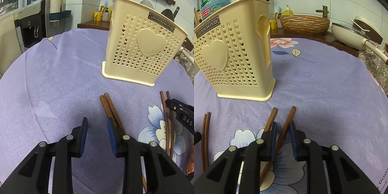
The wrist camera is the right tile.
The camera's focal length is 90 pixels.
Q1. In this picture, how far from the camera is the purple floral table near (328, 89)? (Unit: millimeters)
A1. around 169 millimeters

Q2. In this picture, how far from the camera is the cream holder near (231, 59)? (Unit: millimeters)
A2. around 90 millimeters

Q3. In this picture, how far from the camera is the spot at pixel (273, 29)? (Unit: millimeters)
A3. around 697 millimeters

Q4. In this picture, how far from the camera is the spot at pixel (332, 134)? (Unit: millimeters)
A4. around 113 millimeters

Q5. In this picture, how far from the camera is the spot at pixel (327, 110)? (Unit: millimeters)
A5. around 139 millimeters

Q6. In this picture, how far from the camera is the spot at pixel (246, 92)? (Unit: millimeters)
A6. around 145 millimeters

